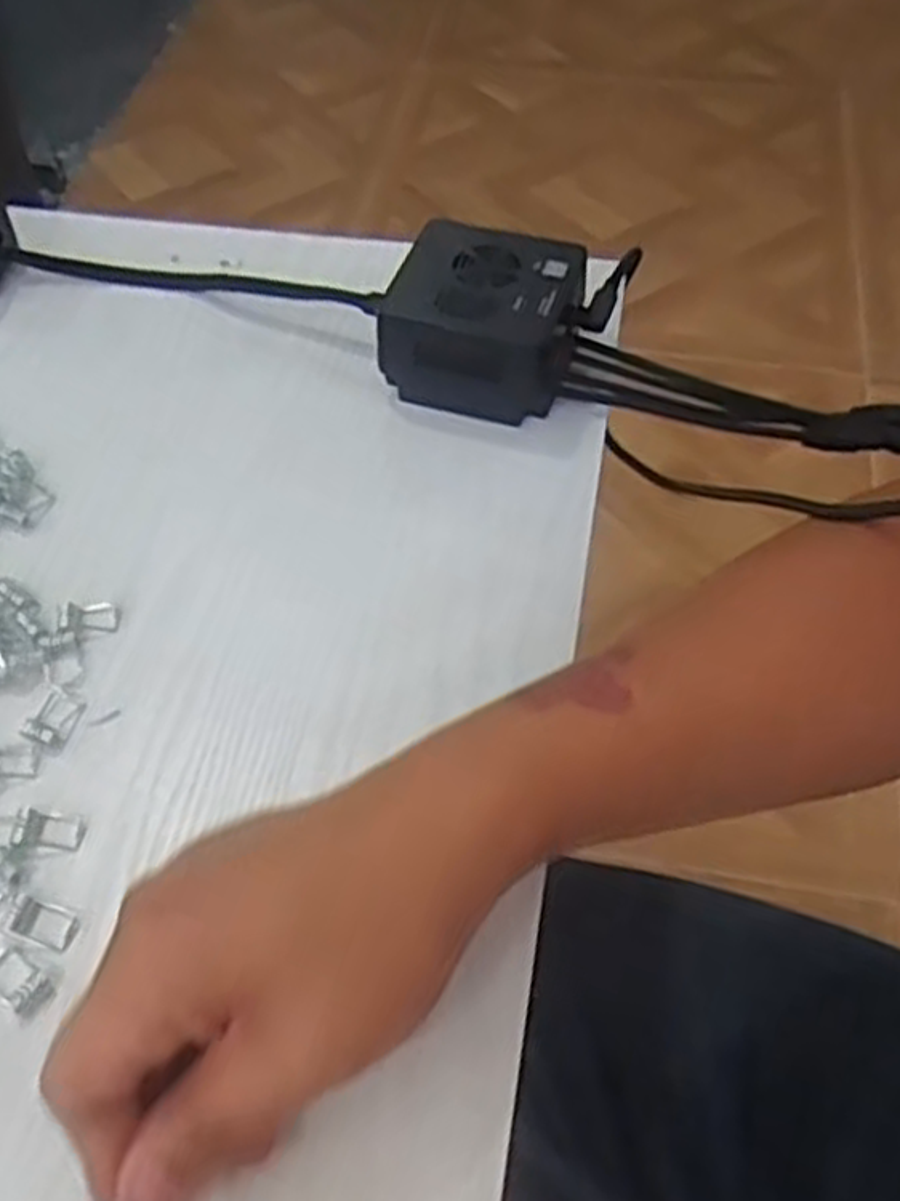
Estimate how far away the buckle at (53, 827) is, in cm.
38.3
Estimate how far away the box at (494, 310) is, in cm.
49.9
